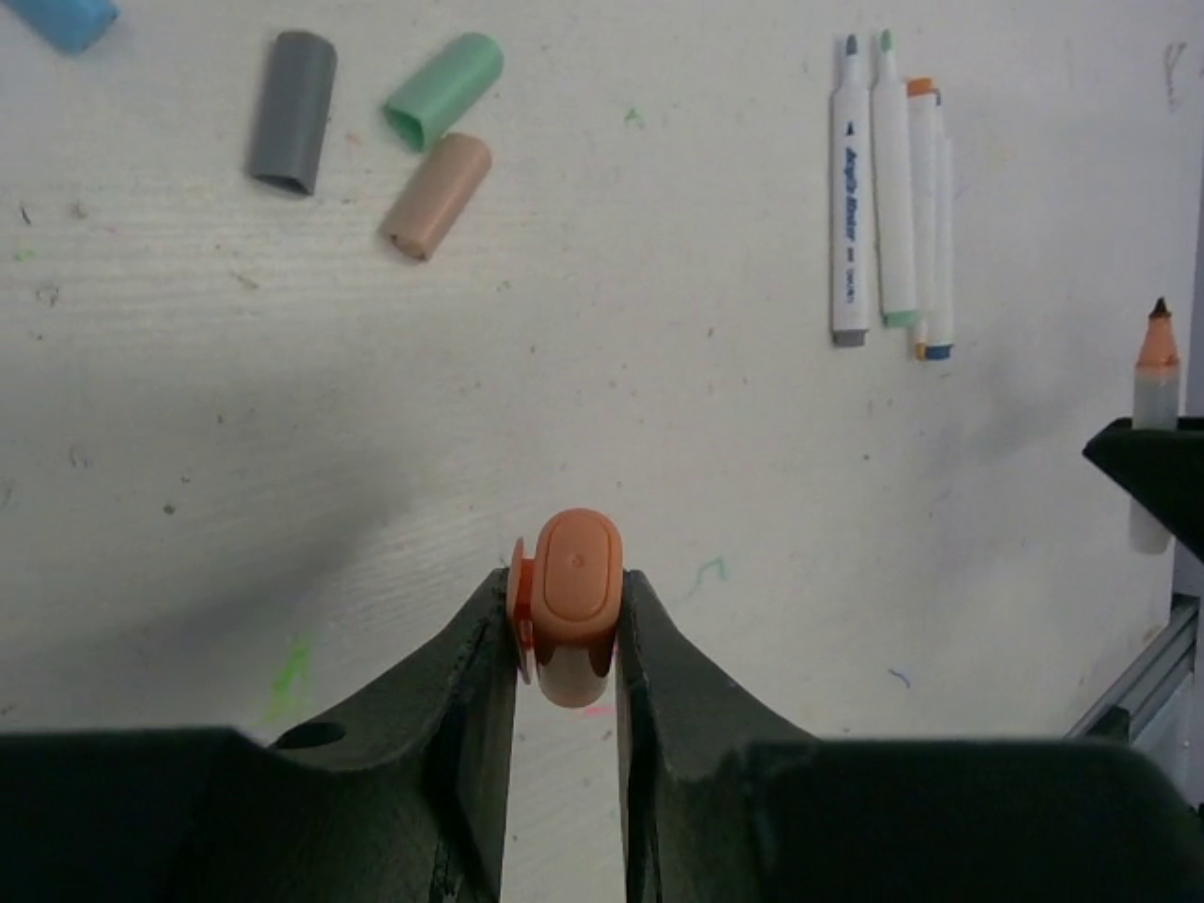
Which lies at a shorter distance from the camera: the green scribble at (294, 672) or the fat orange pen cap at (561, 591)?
fat orange pen cap

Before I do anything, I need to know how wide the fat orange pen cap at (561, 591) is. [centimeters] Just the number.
1.8

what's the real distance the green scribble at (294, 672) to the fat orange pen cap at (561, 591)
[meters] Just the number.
0.088

